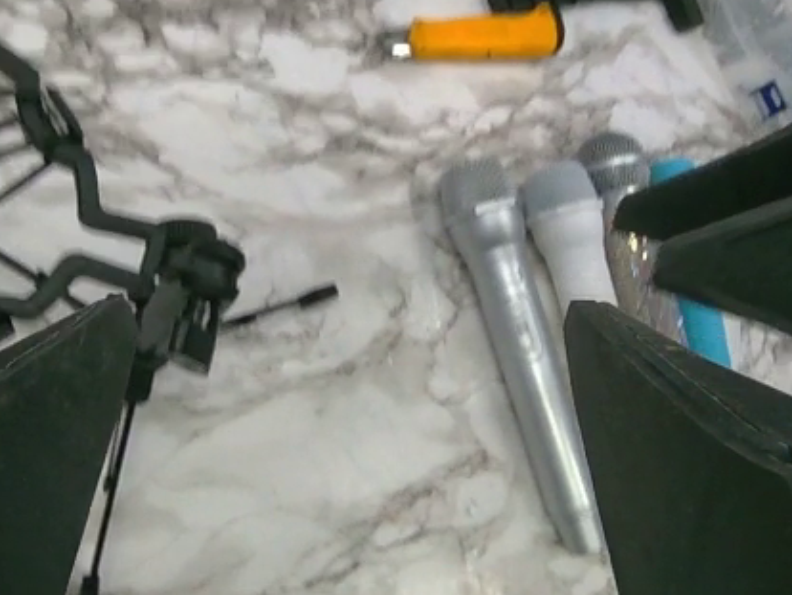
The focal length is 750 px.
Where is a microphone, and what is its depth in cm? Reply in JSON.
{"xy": [481, 207], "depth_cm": 43.3}
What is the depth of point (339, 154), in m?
0.454
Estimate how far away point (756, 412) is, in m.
0.087
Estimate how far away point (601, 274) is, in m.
0.464
